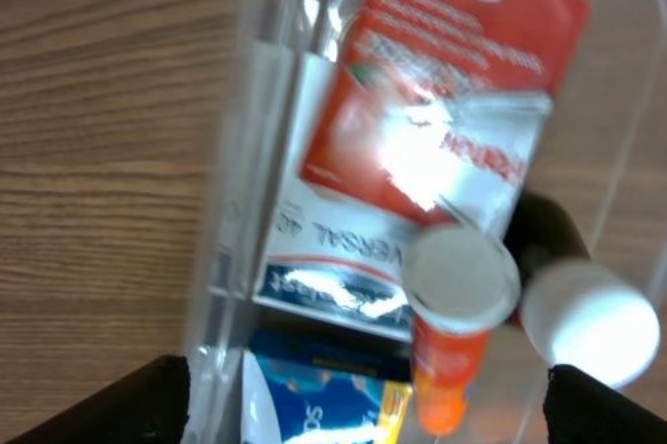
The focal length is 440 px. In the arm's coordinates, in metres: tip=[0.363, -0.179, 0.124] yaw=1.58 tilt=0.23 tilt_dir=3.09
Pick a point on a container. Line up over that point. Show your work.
Container: pixel (638, 131)
Spot straight below the gripper: (360, 261)
Gap right in the image ≈ 0.137 m
Gap up in the image ≈ 0.055 m
Image right, in the arm's axes = (cos(yaw), sin(yaw)) = (cos(1.58), sin(1.58)) = (-0.009, 1.000)
Image up, in the arm's axes = (-sin(yaw), cos(yaw)) = (-1.000, -0.009)
Move = gap right * image right + gap up * image up = 0.137 * (-0.009, 1.000) + 0.055 * (-1.000, -0.009) = (-0.056, 0.137) m
New position = tip + move = (0.363, -0.179) + (-0.056, 0.137) = (0.307, -0.042) m
Distance to move = sqrt((-0.056)^2 + 0.137^2) = 0.148 m
Lined up to begin with (within 0.02 m)? 0.148 >= 0.02, so no
